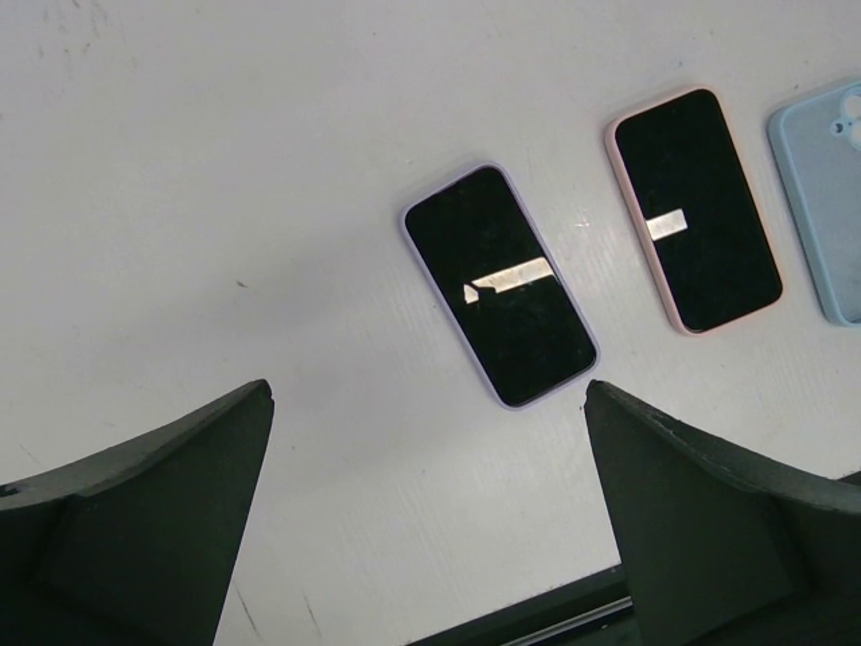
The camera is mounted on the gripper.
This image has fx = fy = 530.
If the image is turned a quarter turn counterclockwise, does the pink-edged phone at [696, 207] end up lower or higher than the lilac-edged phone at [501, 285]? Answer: higher
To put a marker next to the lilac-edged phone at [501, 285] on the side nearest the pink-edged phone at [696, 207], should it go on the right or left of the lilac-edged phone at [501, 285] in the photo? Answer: right
